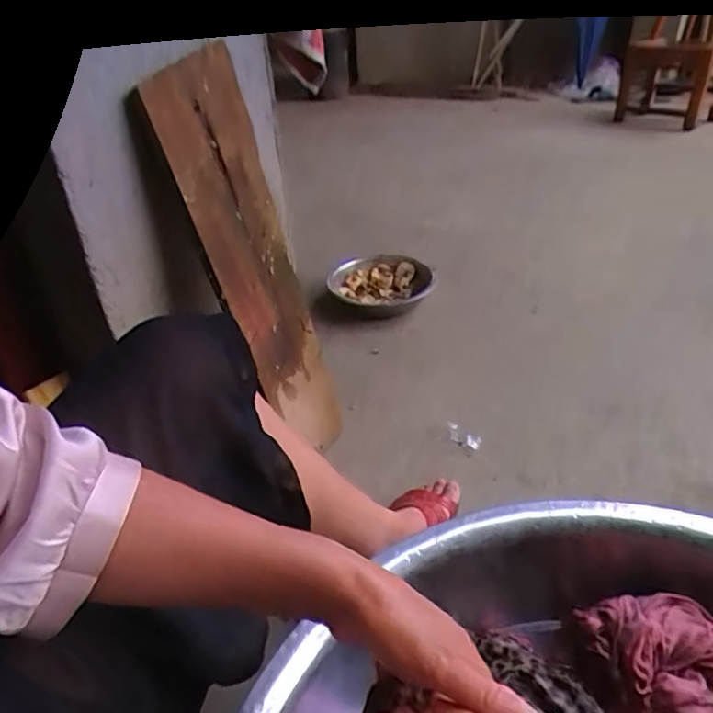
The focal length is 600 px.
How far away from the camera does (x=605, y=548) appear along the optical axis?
61.5 cm

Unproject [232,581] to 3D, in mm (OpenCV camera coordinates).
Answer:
(-73, 133, 355)

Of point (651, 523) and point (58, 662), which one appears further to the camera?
point (651, 523)

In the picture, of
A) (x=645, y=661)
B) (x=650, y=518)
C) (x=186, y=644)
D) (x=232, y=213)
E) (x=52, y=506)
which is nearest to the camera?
(x=52, y=506)

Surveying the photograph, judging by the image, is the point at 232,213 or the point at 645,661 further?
the point at 232,213

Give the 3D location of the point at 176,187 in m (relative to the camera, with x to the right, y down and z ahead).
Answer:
(-0.236, -0.222, 0.786)

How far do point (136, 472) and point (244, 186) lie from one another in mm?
583

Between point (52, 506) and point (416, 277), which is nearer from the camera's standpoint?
point (52, 506)

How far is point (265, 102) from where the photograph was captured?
95.9cm

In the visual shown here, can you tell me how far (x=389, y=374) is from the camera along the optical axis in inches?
44.62

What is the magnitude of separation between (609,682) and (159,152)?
2.556ft

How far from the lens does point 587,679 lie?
58.0 cm

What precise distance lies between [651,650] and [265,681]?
350 millimetres

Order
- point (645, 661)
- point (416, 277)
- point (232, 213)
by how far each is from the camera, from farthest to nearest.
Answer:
point (416, 277), point (232, 213), point (645, 661)

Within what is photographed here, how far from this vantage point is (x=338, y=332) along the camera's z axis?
1358 millimetres

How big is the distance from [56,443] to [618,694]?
0.543 meters

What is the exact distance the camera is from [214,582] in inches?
13.96

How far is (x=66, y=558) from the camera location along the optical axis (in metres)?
0.329

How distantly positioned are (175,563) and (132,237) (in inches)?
21.92

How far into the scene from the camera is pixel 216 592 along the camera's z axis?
14.05 inches

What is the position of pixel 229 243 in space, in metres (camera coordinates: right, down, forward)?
(-0.179, -0.160, 0.843)

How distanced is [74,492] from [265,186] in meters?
0.667

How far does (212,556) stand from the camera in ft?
1.156
